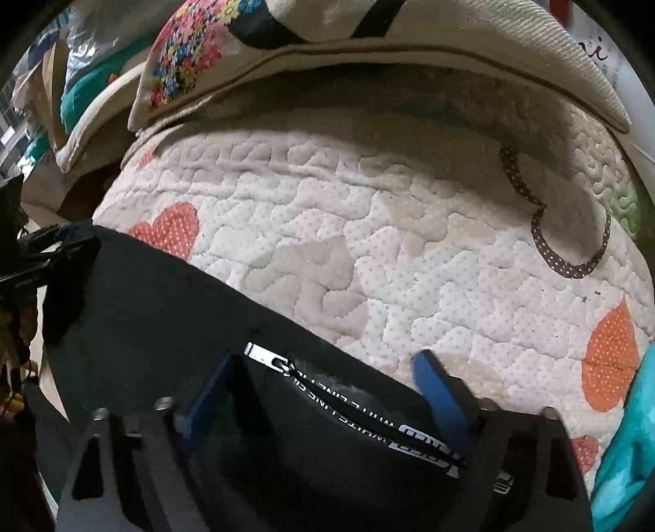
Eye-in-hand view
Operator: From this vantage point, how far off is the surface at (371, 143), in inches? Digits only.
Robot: 5.7
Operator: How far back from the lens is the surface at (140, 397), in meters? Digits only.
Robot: 0.106
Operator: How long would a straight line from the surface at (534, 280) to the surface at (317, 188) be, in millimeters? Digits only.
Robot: 147
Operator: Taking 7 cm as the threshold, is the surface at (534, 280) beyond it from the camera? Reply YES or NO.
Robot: YES
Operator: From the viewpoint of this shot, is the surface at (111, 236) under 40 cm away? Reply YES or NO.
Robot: YES
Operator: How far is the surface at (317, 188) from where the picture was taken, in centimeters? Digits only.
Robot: 14.9
